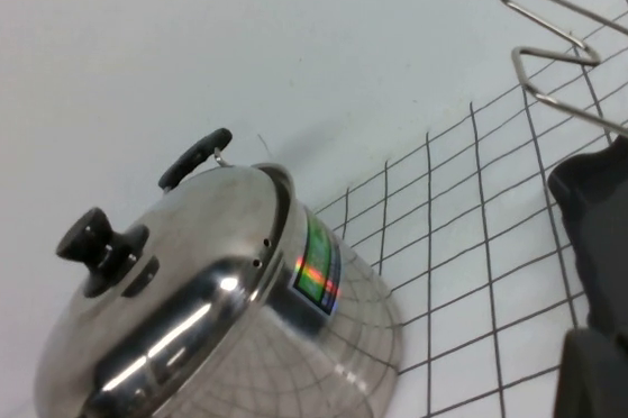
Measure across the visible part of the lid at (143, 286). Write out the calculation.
Actual size ≈ 18.9 cm
Endpoints: (38, 413), (243, 167)
Size in the image = √((243 - 38)² + (413 - 167)²) = 320 px
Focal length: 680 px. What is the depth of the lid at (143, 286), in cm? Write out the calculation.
Depth = focal length · actual size / size in the image = 680 · 18.9 / 320 = 40.2 cm
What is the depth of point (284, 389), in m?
0.377
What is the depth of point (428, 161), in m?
0.598
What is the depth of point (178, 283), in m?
0.369
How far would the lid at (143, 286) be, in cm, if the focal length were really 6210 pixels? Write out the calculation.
Depth = focal length · actual size / size in the image = 6210 · 18.9 / 320 = 366.8 cm
